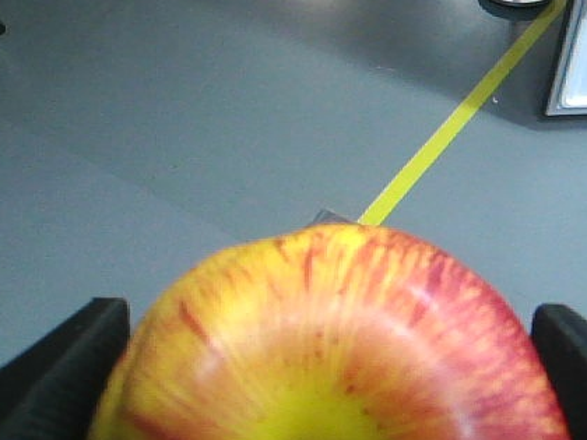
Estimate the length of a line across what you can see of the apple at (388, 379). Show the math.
True size ~ 6.1 cm
Edges: (109, 379), (547, 379)
Size in the image = 547 - 109 = 438 px
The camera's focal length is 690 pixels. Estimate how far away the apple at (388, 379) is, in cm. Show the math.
Depth = focal length * true size / size in the image = 690 * 6.1 / 438 = 9.6 cm
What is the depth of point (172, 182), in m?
1.834
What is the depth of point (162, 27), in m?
2.398
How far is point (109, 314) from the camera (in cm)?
10.7
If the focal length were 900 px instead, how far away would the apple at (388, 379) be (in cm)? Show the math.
Depth = focal length * true size / size in the image = 900 * 6.1 / 438 = 12.5 cm
